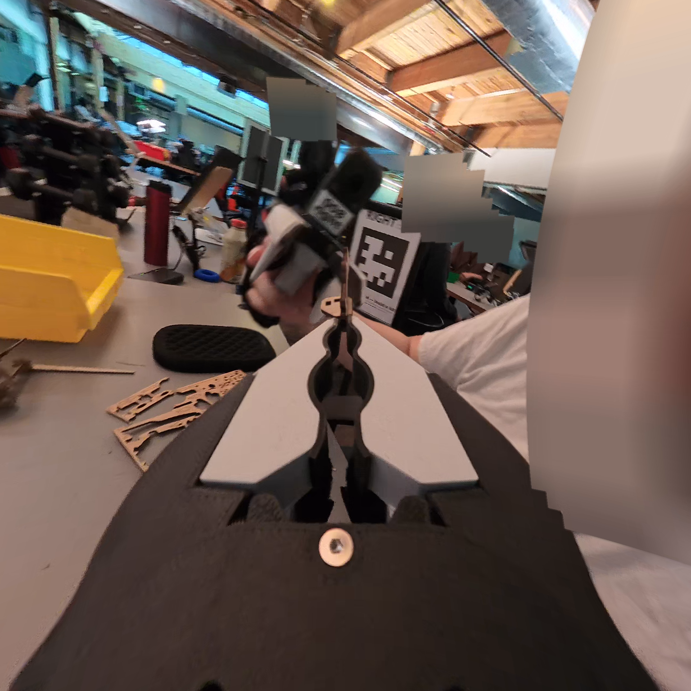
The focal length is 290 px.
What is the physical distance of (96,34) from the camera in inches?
179.12

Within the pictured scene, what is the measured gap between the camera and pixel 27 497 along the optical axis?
230mm

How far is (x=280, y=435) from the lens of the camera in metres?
0.075

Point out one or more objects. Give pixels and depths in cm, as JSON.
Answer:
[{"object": "grey table", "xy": [63, 467], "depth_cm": 25.7}, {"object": "white sleeve", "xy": [475, 358], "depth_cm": 40.2}, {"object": "dark red bottle", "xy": [157, 224], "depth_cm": 78.0}, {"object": "yellow bin", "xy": [56, 276], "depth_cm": 34.4}]

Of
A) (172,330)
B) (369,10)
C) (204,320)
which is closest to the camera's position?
(172,330)

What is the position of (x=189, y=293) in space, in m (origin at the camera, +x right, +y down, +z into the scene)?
(-0.353, -0.118, 0.658)

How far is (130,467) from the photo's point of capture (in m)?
0.276

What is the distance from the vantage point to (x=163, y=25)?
13.825 feet

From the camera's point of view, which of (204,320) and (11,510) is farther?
(204,320)

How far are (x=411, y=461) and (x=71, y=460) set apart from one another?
0.339 metres

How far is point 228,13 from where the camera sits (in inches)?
159.49

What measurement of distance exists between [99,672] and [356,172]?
1.042 ft

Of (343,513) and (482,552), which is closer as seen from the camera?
(482,552)

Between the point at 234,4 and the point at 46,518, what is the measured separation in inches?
259.31

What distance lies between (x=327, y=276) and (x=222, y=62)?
650.1 centimetres

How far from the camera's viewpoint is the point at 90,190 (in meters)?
0.846

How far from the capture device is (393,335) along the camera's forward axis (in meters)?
0.495

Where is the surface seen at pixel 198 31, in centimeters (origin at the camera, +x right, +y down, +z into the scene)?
(-219.7, -469.4, 433.3)
